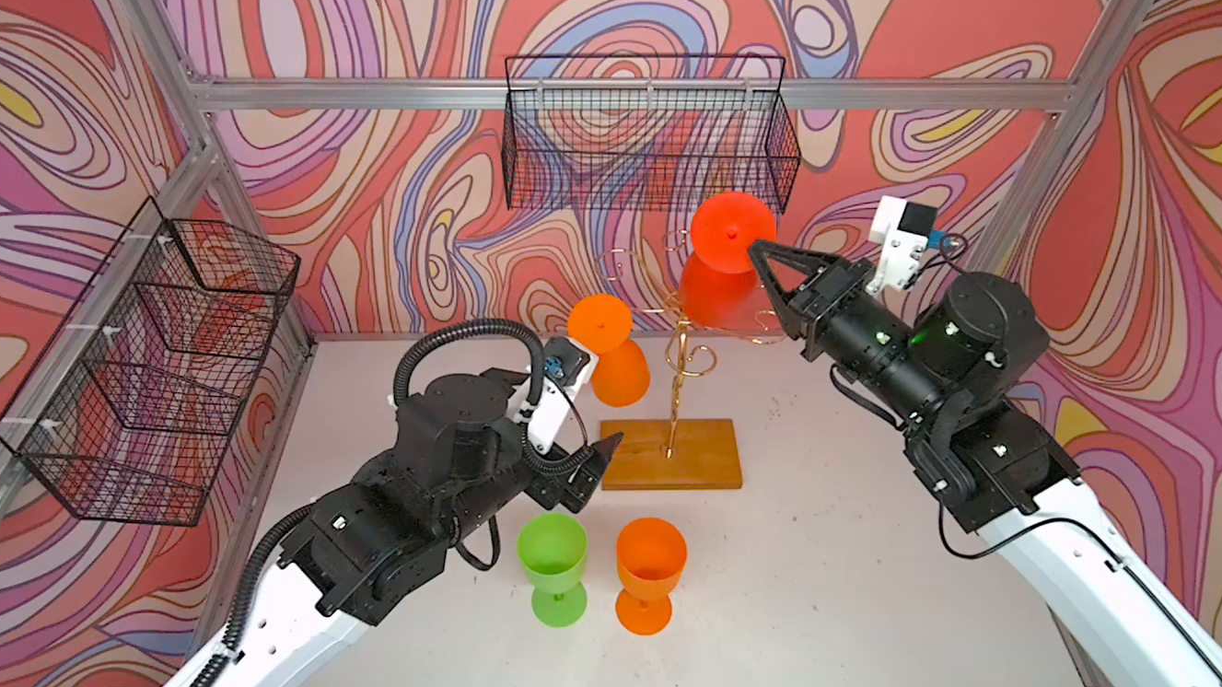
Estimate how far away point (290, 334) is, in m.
1.22
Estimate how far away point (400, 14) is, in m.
0.87
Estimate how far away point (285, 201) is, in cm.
106.1
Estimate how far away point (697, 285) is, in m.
0.72
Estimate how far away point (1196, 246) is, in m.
0.76
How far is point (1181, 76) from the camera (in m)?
0.79
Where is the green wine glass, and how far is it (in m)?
(555, 543), 0.837 m
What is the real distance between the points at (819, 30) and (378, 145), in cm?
63.8
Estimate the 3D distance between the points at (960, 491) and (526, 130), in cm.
78.8
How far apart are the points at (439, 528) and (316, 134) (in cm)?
76.9
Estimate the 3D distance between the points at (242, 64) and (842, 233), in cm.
93.6
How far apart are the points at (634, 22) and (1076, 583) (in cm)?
80.8
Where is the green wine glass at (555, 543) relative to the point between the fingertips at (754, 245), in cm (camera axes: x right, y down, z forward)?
-19.0, 31.4, 24.2
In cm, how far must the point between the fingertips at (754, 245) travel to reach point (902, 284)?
12.6
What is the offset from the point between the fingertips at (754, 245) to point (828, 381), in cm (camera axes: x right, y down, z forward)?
4.8, 12.1, -4.8
